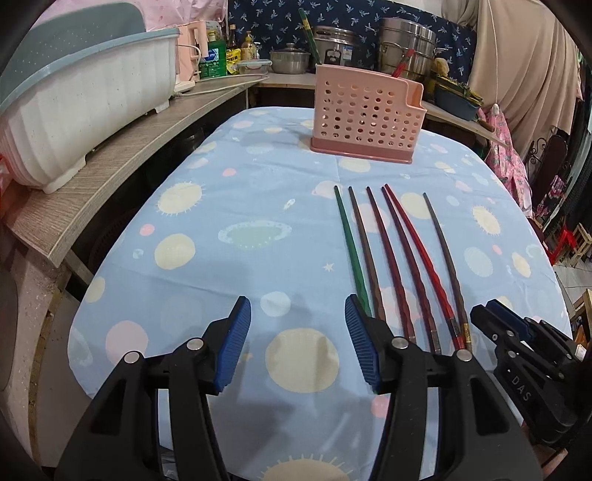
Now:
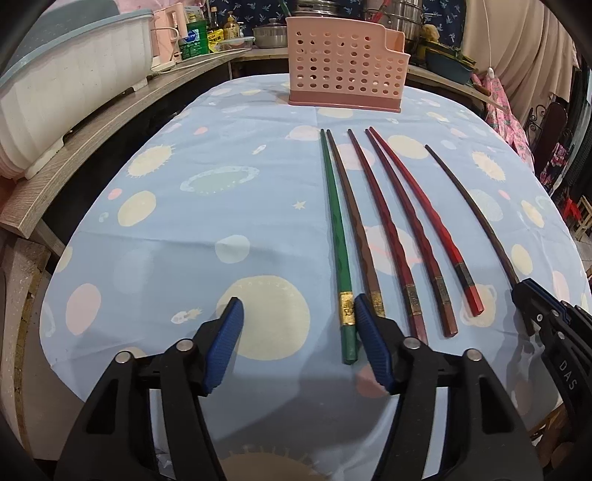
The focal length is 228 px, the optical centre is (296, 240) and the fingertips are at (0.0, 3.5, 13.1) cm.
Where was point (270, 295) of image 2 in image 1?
[306, 343]
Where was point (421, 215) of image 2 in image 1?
[424, 277]
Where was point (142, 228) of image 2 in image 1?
[183, 274]
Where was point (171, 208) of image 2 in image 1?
[211, 258]
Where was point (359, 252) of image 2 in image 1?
[376, 310]
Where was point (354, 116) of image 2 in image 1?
[371, 170]
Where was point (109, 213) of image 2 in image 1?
[144, 251]
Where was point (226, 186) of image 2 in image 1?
[263, 242]
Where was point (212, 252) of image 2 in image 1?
[257, 306]
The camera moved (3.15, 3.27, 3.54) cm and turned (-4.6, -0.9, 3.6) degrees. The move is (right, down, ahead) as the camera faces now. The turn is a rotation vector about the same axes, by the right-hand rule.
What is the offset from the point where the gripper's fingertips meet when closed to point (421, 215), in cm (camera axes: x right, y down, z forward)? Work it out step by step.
In image 1: (424, 277)
Lens distortion: too large to triangulate
Depth ≈ 16.4 cm
Right of the camera ≈ 10.1 cm
Down from the camera ≈ -2.0 cm
From the fingertips = (right, down, depth) − fingertips = (10.1, -2.0, 16.4) − (0.0, 3.5, 13.1) = (10.1, -5.5, 3.3) cm
Between the fingers? no
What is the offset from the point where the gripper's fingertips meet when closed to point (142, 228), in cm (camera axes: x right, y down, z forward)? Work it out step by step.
In image 1: (183, 274)
Lens distortion: too large to triangulate
Depth ≈ 16.2 cm
Right of the camera ≈ -13.2 cm
Down from the camera ≈ -1.0 cm
From the fingertips = (right, down, depth) − fingertips = (-13.2, -1.0, 16.2) − (0.0, 3.5, 13.1) = (-13.2, -4.5, 3.1) cm
Between the fingers? no
